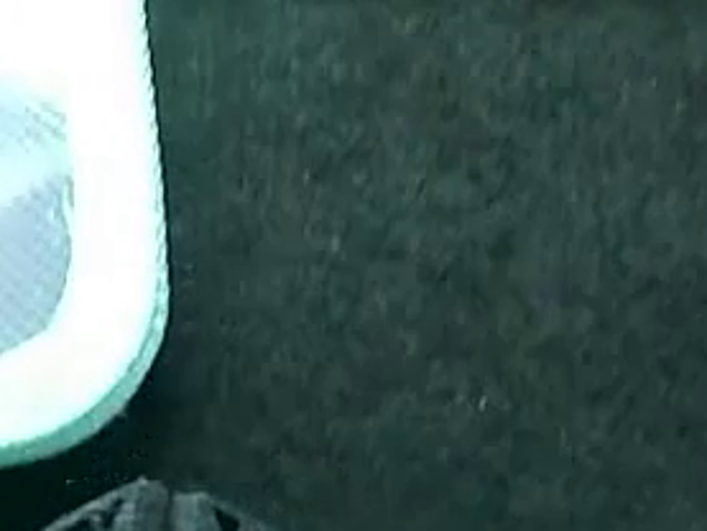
[INFO] camera depth of pixel (x=547, y=468): 16.9 cm.
[INFO] pixel (x=379, y=108) camera depth: 19.4 cm.
[INFO] measured distance pixel (x=647, y=159) to pixel (x=547, y=468): 5.4 cm.
